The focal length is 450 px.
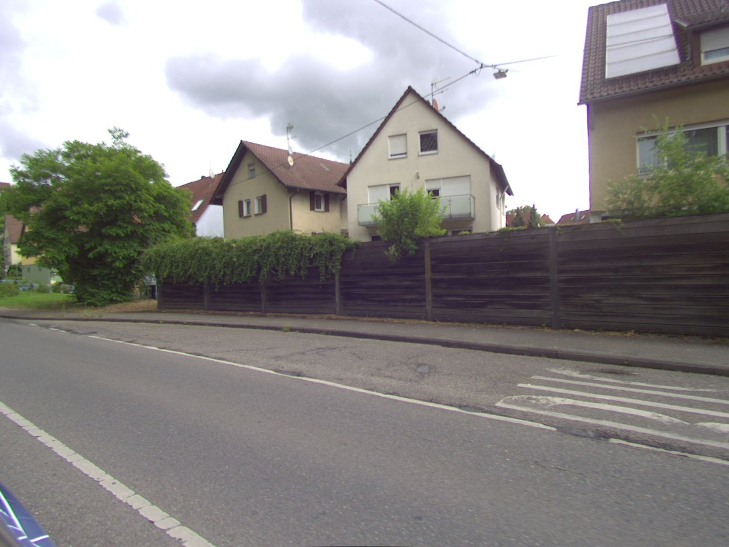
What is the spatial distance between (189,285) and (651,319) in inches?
562

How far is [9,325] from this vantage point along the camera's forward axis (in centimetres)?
1653

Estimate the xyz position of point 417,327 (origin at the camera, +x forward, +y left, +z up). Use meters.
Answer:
(10.40, -1.21, -1.19)

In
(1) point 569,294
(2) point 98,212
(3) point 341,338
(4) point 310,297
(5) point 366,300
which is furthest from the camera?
(2) point 98,212

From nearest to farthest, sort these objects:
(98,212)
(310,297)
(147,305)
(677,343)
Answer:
(677,343)
(310,297)
(98,212)
(147,305)

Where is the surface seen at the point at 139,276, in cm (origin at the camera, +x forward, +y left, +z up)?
(1984, 983, -12)

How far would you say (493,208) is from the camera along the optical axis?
996 inches

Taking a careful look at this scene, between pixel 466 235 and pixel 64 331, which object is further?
pixel 64 331

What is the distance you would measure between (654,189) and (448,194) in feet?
54.6

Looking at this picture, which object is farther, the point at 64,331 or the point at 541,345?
the point at 64,331

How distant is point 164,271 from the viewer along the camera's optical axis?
679 inches

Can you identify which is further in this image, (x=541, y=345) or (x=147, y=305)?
(x=147, y=305)

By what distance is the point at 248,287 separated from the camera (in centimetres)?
1512

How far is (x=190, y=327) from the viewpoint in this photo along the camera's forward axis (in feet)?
43.2

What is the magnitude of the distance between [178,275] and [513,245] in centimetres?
1247

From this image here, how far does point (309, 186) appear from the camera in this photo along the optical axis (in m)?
29.5

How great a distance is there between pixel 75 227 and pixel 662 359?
763 inches

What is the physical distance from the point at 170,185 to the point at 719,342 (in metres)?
19.3

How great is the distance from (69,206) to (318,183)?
16.1 m

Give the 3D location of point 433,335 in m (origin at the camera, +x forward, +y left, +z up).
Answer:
(9.13, -1.38, -1.20)

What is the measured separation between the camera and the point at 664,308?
801cm

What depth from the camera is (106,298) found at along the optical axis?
1917 centimetres

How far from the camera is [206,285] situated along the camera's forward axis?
53.2 ft
